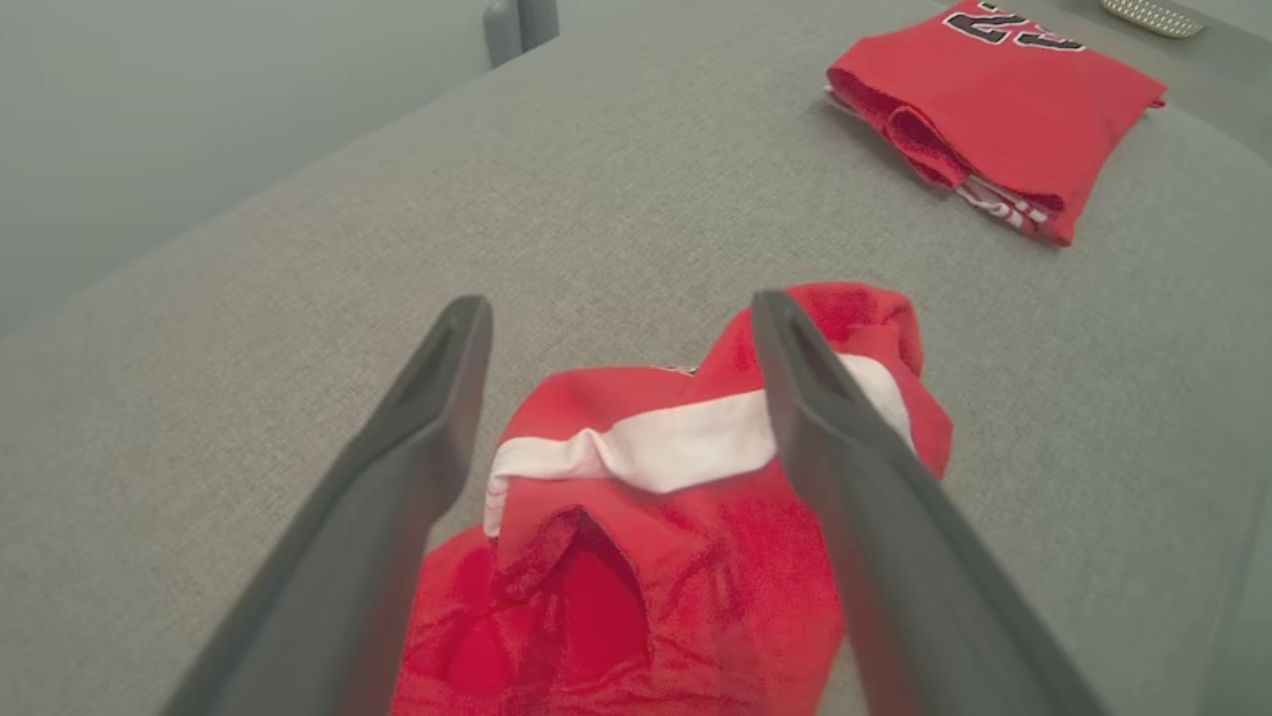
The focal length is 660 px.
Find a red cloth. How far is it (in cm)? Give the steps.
Pixel: (995, 101)
Endpoints: (861, 41), (1103, 161)
Size in pixels = sqrt((1103 - 861)^2 + (161 - 41)^2) = 270 px
Physical size: about 15.2 cm
Distance = focal length * physical size / size in pixels = 660 * 15.2 / 270 = 37.2 cm
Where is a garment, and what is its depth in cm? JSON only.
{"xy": [631, 597], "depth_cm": 19.2}
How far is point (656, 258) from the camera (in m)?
0.34
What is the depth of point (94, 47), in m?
0.51
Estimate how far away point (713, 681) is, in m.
0.17
